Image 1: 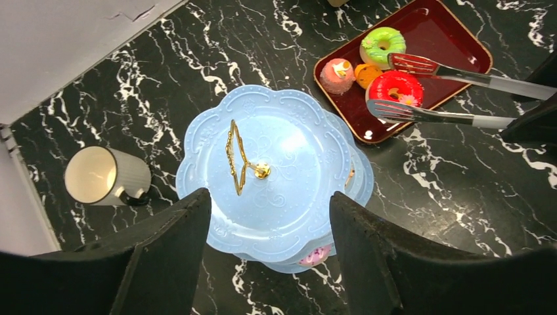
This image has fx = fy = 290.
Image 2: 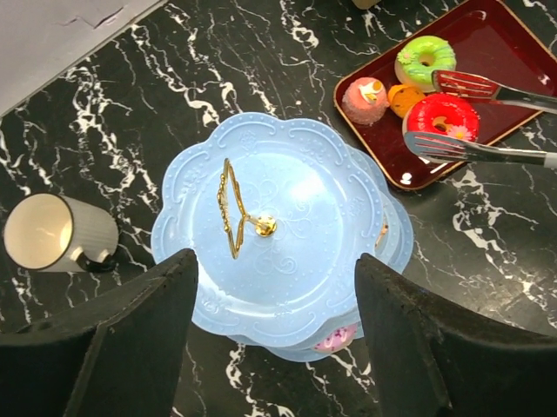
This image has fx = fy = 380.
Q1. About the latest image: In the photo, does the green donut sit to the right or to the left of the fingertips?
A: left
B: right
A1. B: right

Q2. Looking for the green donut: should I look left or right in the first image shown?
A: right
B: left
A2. A: right

